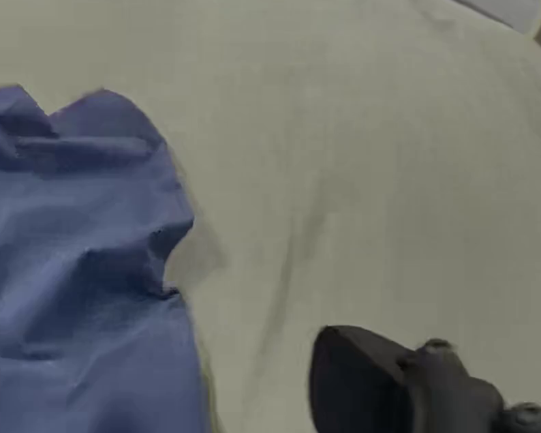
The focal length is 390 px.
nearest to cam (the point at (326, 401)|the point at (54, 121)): the point at (326, 401)
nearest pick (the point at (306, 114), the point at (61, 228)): the point at (61, 228)
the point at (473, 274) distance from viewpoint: 252 mm
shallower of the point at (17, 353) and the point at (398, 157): the point at (17, 353)
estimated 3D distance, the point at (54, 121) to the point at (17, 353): 142 mm
